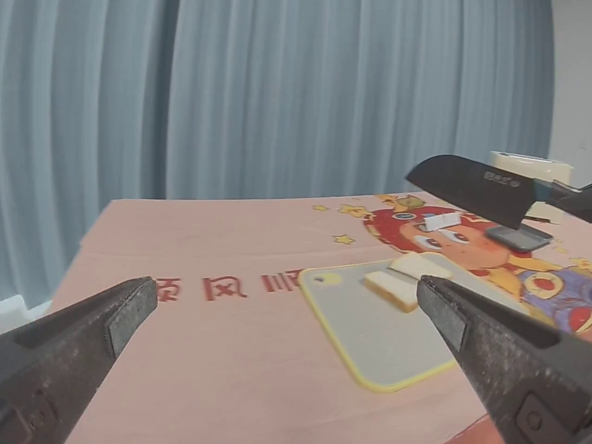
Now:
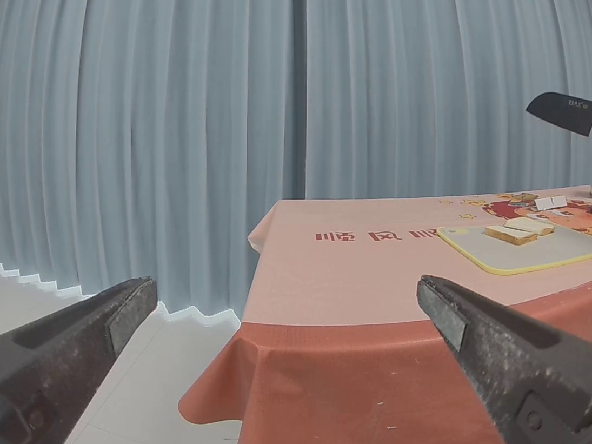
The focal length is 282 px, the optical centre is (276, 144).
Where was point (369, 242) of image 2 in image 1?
[201, 301]
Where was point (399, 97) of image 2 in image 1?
[282, 73]
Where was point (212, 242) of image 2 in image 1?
[64, 231]
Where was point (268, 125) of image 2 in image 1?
[125, 94]
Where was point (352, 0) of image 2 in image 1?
out of view
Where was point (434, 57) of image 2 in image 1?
[328, 33]
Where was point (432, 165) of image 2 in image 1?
[312, 149]
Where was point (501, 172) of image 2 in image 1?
[384, 160]
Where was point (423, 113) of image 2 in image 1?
[307, 93]
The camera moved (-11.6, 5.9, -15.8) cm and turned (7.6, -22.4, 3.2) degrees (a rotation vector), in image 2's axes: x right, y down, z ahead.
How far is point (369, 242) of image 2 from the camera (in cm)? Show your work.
Match in image 1: (201, 301)
Lens distortion: too large to triangulate
Depth ≈ 42.7 cm
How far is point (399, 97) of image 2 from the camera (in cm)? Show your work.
Match in image 1: (282, 73)
Lens distortion: too large to triangulate
Depth ≈ 124.4 cm
